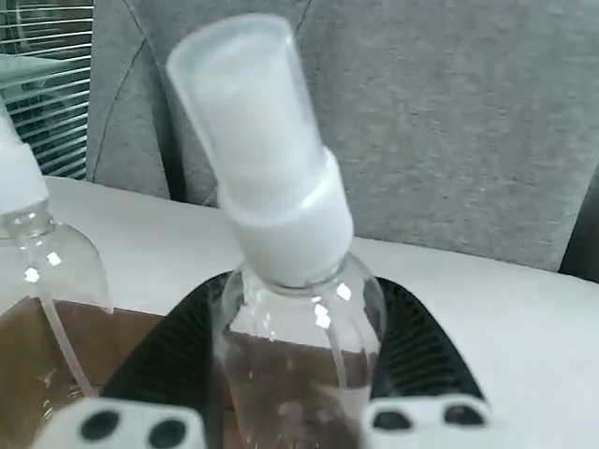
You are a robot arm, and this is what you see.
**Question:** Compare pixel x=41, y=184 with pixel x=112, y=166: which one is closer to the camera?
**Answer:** Pretty sure it's pixel x=41, y=184.

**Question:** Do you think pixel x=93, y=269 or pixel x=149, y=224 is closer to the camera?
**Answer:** That's pixel x=93, y=269.

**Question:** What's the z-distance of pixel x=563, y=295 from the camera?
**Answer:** Roughly 12.1 inches from the viewpoint.

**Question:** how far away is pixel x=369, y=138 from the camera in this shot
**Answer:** 12.0 inches from the camera.

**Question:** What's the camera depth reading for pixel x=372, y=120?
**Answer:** Roughly 11.7 inches.

